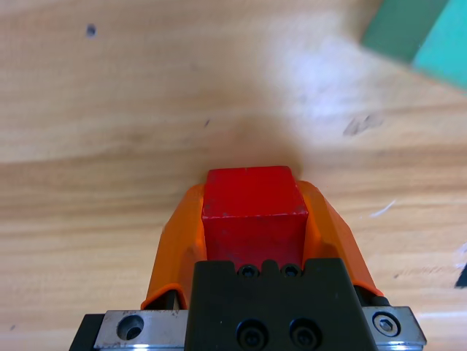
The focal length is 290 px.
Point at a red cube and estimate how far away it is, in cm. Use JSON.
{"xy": [252, 211], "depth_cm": 11.1}
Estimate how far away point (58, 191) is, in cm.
15.2
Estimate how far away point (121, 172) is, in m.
0.146
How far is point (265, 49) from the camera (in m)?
0.116
